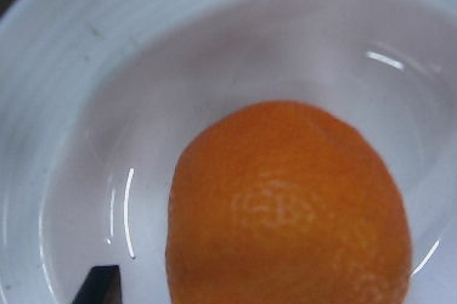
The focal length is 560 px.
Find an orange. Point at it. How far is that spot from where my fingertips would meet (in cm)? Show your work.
Where the fingertips would meet: at (287, 283), depth ≈ 16.0 cm
Orange: at (287, 254), depth ≈ 15.9 cm
Ahead = object depth - fingertip depth = 15.9 - 16.0 = -0.1 cm
Right of the fingertips ≈ 0.0 cm
Down from the fingertips ≈ -0.9 cm
Total distance = √(ahead² + right² + down²) = √((-0.1)² + 0.0² + (-0.9)²) = 0.9 cm
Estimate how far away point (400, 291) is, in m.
0.172
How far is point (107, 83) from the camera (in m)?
0.180
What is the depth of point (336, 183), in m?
0.164
